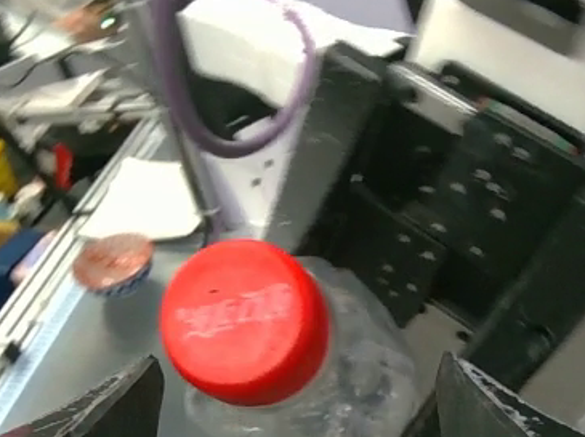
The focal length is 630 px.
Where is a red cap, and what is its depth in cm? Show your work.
Location: (246, 319)
Edges: (161, 323), (327, 323)
Span in pixels = 327 - 161 = 166 px
True span: about 3.0 cm
Distance from the camera = focal length * true span / span in pixels = 630 * 3.0 / 166 = 11.4 cm
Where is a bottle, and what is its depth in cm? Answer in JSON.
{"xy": [292, 359], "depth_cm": 10.5}
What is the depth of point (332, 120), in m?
0.19
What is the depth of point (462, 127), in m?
0.18
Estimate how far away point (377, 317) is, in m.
0.17
